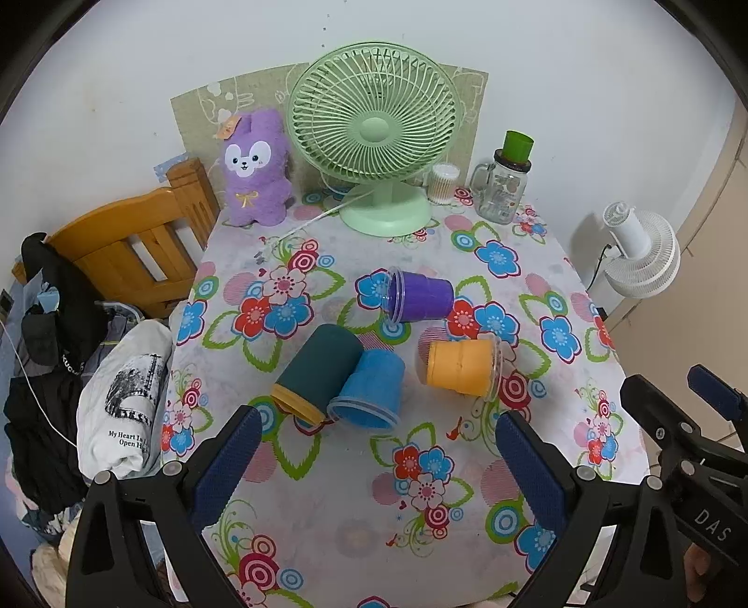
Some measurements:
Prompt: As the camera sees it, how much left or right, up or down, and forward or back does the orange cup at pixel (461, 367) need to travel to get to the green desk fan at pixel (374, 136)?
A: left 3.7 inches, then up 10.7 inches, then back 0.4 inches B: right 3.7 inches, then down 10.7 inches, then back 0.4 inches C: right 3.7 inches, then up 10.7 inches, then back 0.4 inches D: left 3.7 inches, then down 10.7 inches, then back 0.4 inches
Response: A: left 3.7 inches, then up 10.7 inches, then back 0.4 inches

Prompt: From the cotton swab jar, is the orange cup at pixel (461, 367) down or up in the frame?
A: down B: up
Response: A: down

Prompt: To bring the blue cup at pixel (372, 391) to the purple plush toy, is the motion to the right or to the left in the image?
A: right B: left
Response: B: left

